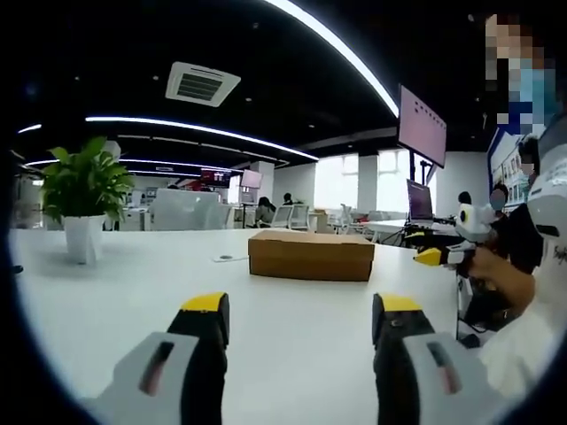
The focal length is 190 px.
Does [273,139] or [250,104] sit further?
[273,139]

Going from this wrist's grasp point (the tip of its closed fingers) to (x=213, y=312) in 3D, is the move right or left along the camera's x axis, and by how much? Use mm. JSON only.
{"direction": "left", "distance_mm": 42}

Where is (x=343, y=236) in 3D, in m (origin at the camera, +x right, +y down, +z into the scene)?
(0.129, 0.062, 0.512)

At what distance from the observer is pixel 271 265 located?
0.429 metres

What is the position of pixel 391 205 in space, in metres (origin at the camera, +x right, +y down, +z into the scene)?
(2.526, -0.243, 4.573)

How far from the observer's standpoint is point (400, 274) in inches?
17.84

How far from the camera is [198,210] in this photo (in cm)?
107.8

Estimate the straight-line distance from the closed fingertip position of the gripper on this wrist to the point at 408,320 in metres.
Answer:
0.081

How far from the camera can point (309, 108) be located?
3242 mm

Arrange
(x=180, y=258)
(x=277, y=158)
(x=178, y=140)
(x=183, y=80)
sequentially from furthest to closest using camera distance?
(x=277, y=158), (x=178, y=140), (x=183, y=80), (x=180, y=258)

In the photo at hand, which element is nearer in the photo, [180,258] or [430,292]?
[430,292]

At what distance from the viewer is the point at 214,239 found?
790 mm

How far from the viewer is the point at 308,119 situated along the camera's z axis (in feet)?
12.070

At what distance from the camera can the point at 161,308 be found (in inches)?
8.52

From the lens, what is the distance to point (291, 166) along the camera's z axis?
6478 millimetres

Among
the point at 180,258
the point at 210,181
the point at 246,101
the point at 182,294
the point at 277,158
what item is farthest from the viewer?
the point at 277,158

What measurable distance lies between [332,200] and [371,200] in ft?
4.219

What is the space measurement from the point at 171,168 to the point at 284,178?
390.5 cm

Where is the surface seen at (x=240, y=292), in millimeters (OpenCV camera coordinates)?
(-113, 154, 335)

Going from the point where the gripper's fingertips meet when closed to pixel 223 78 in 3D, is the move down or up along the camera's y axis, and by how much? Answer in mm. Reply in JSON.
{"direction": "up", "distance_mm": 1780}

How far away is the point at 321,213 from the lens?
4.924 metres

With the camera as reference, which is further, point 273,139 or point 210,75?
point 273,139

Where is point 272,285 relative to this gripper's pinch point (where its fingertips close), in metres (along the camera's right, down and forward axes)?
(-0.052, 0.104, 0.262)

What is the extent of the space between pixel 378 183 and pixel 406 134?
4.412 meters

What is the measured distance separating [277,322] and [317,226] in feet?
15.686

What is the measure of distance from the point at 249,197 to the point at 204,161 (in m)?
2.605

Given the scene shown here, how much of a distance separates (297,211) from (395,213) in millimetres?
2587
